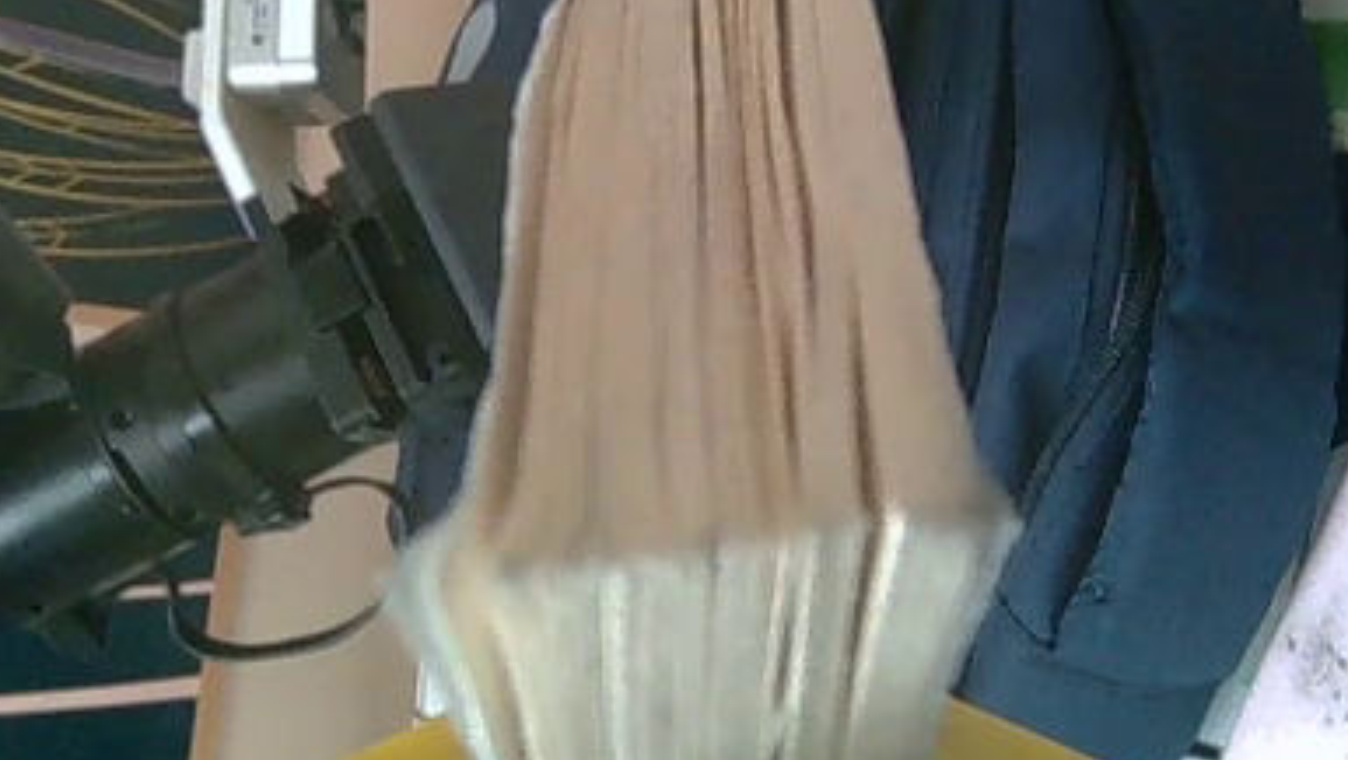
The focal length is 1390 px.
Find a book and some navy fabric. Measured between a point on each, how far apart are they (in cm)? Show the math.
Book: at (691, 607), depth ~ 5.1 cm
Navy fabric: at (1104, 71), depth ~ 28.1 cm
Offset across the image ~ 9.9 cm
Depth offset = 28.1 - 5.1 = 23.0 cm
Total distance = sqrt(offset across the image**2 + depth offset**2) = sqrt(9.9**2 + 23.0**2) = 25.0 cm
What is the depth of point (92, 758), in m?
0.745
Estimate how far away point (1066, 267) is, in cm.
27.5
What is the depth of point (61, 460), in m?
0.306
